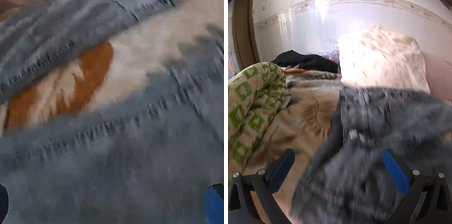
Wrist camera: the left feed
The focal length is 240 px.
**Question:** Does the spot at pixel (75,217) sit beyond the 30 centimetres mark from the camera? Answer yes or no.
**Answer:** no

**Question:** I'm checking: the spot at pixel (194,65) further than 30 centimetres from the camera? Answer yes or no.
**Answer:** no

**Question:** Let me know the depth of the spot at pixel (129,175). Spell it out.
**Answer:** sixteen centimetres

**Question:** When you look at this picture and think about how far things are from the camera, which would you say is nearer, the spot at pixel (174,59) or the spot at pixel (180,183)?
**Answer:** the spot at pixel (180,183)

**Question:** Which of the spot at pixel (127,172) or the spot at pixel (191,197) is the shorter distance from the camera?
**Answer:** the spot at pixel (191,197)

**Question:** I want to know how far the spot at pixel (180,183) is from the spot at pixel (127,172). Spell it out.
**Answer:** four centimetres

